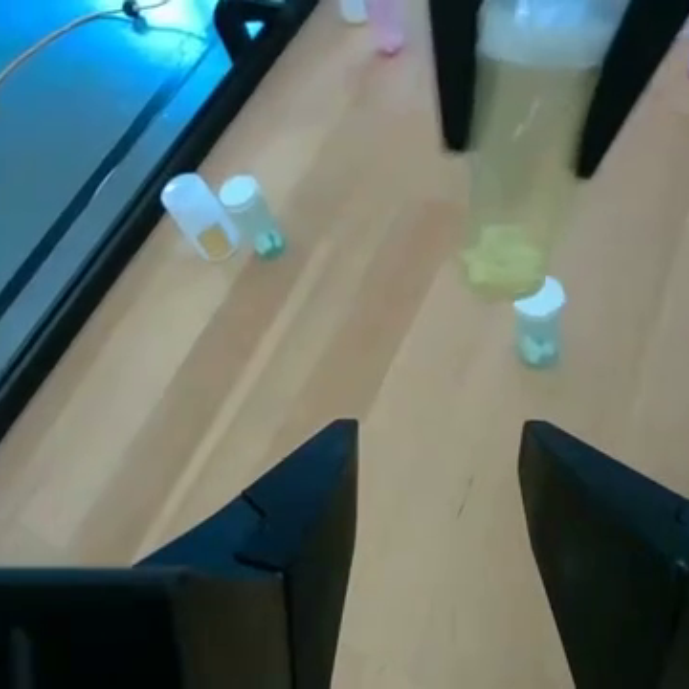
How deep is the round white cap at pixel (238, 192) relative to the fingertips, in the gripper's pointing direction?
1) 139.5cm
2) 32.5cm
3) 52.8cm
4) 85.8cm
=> 2
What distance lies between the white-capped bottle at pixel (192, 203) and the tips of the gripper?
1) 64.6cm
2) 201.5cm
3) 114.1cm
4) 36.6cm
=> 4
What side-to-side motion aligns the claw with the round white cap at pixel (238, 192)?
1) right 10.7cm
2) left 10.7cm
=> 2
